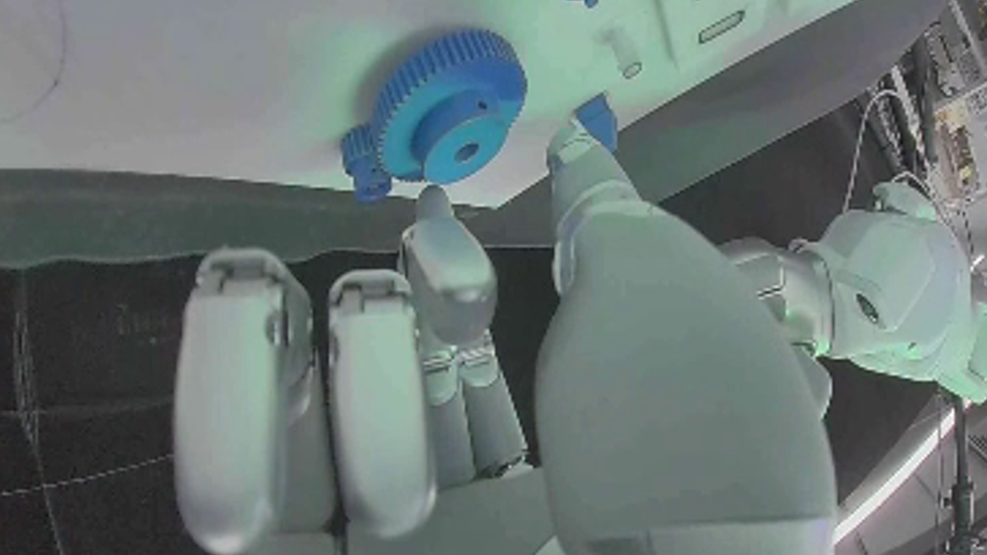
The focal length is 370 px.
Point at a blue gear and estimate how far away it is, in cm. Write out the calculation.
Location: (455, 112)
Edges: (408, 180), (487, 32)
Apparent span = sqrt((487 - 408)**2 + (180 - 32)**2) = 168 px
True span ~ 5.7 cm
Distance = focal length * true span / apparent span = 370 * 5.7 / 168 = 12.6 cm
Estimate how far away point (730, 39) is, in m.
0.167
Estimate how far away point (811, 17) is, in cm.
17.8
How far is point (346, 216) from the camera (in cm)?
21.3
